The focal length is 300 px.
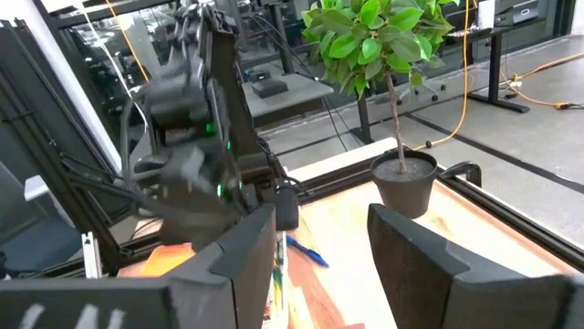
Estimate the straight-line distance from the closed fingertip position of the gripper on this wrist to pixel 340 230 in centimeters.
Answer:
50.5

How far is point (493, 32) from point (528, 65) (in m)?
1.741

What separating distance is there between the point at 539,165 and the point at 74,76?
4162mm

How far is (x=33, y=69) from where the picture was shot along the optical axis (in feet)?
8.605

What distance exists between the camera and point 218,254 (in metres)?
0.067

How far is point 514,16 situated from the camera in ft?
7.841

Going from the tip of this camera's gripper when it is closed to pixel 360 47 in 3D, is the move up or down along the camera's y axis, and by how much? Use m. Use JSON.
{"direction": "up", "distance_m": 0.173}

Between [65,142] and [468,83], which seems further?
[468,83]

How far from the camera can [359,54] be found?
15.78 inches

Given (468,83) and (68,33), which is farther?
(468,83)

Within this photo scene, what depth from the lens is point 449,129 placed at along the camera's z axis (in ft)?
9.188

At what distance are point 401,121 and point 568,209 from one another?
1855 millimetres

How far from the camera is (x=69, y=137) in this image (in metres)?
2.806

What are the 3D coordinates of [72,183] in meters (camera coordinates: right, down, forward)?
(-0.427, 0.035, 0.556)

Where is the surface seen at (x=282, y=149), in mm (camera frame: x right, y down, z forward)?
(-169, -164, 3244)

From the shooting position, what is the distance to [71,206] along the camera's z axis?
1.867 feet

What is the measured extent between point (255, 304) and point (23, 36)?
374.4cm

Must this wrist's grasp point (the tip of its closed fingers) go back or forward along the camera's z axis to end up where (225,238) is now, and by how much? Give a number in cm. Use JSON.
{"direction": "back", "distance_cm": 3.3}

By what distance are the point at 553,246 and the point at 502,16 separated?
2.757m

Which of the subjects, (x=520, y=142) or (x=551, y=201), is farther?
(x=520, y=142)

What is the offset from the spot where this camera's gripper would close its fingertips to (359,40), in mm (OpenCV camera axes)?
(70, -178, 273)

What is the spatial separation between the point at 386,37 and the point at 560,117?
2.998m

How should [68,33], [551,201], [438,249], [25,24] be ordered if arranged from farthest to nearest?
1. [68,33]
2. [25,24]
3. [551,201]
4. [438,249]

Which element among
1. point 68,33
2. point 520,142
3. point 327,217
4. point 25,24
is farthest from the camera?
point 68,33

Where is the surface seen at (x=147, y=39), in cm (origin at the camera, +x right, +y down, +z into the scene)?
(-172.9, -143.0, 338.1)

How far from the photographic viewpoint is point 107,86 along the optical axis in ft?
11.251

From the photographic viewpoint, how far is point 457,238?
505mm
